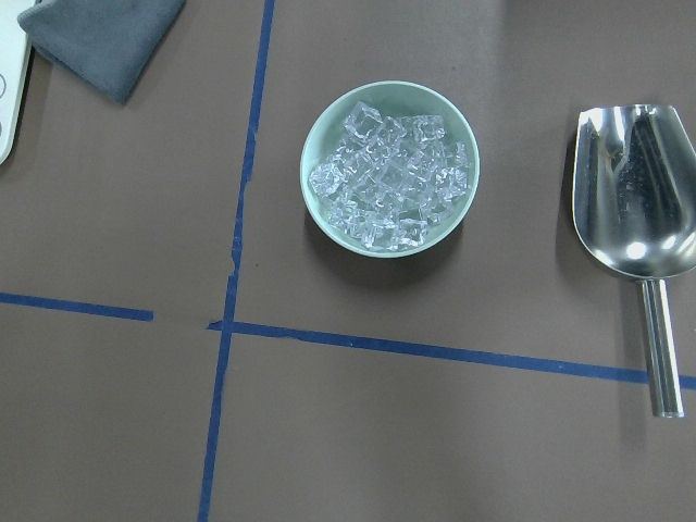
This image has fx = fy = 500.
[request] Is the point at (10,96) or is the point at (324,131) the farther one from the camera?
[reply] I'd go with the point at (10,96).
[request] camera distance: the point at (106,32) less than the steel scoop located at (636,190)?
[reply] No.
[request] From this vantage point, how far off is the point at (555,419) (centimeters)?
[reply] Approximately 40.0 cm.
[request] How far from the camera would you say the point at (328,270) is (centimeters)?
[reply] I'd estimate 43.8 cm.
[request] Please determine how far apart the point at (10,96) and the steel scoop located at (636,190) are. Report lengths in centimeters.
[reply] 57.8 cm
[request] Could you estimate how far the point at (268,417) is from the camera (centimeters)?
[reply] 43.7 cm.
[request] how far is it the point at (555,419) to the point at (20,219)
Report lengths in centimeters.
[reply] approx 52.2 cm
[request] Calculate the distance from the point at (324,131) to the point at (268,417). Report lengths in centimeters.
[reply] It's about 24.7 cm.
